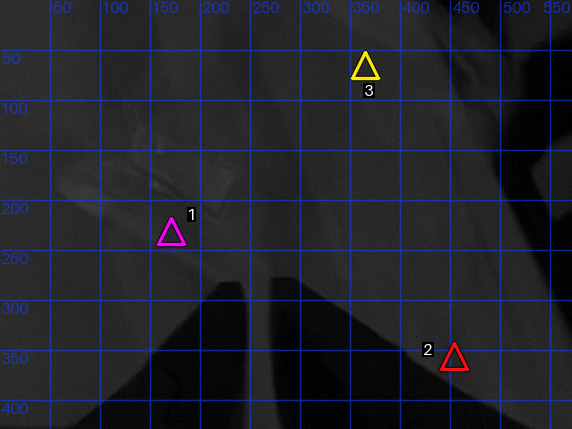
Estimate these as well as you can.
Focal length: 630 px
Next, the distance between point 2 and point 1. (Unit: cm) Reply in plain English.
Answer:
Estimated: 12.9 cm.
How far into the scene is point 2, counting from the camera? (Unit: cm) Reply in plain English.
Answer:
That's 27.6 cm.
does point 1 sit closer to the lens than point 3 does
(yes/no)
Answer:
yes
